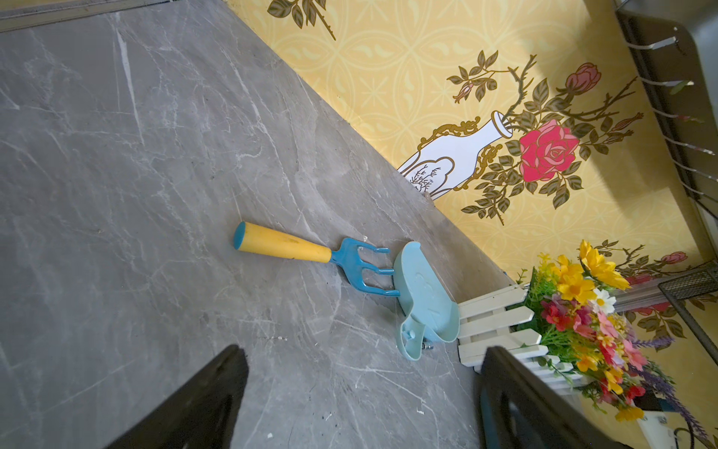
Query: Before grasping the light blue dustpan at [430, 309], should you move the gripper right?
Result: yep
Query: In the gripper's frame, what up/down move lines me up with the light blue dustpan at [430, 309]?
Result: down: 21.1 cm
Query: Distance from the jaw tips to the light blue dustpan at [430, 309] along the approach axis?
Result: 23.0 cm
